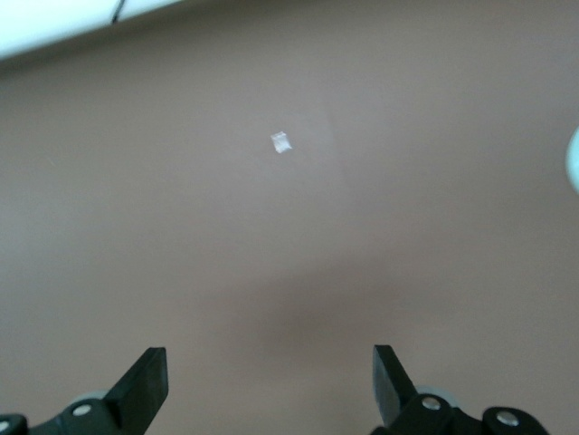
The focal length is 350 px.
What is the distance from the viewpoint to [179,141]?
62.3cm

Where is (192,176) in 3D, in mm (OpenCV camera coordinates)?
(-179, -81, 629)

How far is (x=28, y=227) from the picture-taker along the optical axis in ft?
2.131

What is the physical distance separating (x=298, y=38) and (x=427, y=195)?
0.352 meters

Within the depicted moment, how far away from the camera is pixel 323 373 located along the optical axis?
65.4 cm

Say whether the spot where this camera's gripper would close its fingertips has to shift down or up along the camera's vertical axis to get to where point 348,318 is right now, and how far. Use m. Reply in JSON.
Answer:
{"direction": "down", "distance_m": 0.115}

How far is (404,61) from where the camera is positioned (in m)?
0.595

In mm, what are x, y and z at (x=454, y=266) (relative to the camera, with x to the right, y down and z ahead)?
(291, 81, 626)

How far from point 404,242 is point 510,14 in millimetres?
418

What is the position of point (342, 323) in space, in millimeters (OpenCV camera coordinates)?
(92, 188, 643)

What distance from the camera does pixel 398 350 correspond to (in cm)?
64.4

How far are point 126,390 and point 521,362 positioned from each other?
0.735 metres

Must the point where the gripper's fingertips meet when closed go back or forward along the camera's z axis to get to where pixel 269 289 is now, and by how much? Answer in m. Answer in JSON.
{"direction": "forward", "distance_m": 0.478}

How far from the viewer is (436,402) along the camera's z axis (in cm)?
10.2

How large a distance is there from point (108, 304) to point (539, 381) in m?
0.815

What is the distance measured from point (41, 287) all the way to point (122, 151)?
305mm

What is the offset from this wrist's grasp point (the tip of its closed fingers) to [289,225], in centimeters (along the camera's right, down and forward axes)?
(0.4, -5.6, 46.6)

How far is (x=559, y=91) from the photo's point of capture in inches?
23.23

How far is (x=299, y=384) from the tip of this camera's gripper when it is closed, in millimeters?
551

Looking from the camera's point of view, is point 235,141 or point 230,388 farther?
point 230,388

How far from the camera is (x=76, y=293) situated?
2.160ft

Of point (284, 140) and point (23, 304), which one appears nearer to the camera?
point (284, 140)

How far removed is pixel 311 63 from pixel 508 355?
0.633 meters

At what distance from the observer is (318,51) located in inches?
23.60

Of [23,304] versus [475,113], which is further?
[23,304]
